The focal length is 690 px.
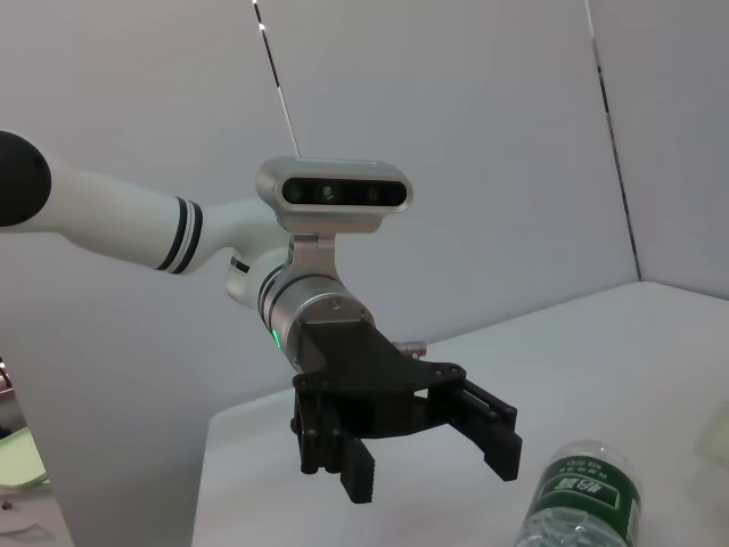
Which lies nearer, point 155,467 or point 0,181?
point 0,181

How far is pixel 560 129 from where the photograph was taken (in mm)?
897

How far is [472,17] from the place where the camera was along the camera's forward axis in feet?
2.798

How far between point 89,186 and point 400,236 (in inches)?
17.96

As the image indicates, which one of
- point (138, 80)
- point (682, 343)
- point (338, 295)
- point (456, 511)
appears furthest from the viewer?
point (138, 80)

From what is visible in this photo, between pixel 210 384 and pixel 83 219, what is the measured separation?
1.367 ft

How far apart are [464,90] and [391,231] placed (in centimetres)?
19.8

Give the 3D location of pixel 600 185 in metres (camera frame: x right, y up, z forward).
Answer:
(0.303, 0.119, 0.919)

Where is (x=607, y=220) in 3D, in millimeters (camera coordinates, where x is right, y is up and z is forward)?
(316, 73, 929)

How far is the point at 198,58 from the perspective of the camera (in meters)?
0.806

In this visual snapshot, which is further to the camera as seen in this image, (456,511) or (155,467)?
(155,467)

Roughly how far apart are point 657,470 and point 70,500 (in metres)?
0.701

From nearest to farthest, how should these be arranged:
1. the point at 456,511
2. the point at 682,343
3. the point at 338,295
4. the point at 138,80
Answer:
the point at 338,295 < the point at 456,511 < the point at 682,343 < the point at 138,80

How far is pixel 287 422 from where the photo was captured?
76.0 cm

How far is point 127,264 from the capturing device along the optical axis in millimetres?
827

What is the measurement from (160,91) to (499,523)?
1.984 ft

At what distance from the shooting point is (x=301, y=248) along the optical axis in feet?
1.496

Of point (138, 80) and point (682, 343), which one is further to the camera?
point (138, 80)

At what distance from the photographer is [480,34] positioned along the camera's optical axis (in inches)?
33.78

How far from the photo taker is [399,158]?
867 mm

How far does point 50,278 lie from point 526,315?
23.40 inches

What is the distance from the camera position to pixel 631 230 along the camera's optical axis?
935 millimetres

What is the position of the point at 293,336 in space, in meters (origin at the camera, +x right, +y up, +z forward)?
(-0.048, -0.038, 0.424)
